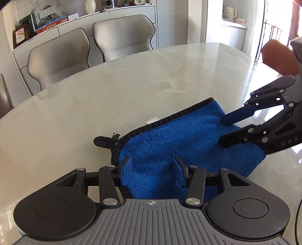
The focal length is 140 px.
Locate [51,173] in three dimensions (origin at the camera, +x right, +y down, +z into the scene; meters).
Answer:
(-0.149, 0.070, 0.162)

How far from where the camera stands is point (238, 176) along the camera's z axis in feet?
0.250

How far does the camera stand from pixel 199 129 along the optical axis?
0.174 metres

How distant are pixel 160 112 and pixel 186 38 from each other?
4.679ft

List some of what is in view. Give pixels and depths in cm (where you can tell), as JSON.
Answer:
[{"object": "pale marble table", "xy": [113, 94], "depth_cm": 28.0}, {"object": "small white label", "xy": [153, 120]}, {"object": "blue terry towel", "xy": [179, 147], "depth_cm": 15.8}]

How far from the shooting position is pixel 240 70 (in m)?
0.354

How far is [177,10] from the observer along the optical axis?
3.251 feet

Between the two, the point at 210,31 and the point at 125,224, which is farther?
the point at 210,31

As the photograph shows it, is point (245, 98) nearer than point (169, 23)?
Yes

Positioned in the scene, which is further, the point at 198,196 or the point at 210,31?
the point at 210,31

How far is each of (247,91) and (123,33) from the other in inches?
35.52

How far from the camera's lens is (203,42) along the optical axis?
111.8 cm

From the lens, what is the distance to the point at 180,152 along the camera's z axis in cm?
15.4

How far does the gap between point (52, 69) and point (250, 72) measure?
1057 mm

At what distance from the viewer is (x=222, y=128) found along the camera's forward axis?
0.181 meters

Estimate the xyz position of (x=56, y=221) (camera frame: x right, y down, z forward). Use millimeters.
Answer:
(-40, 40, 39)

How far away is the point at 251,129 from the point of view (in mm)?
124

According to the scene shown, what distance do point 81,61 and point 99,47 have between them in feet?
0.498
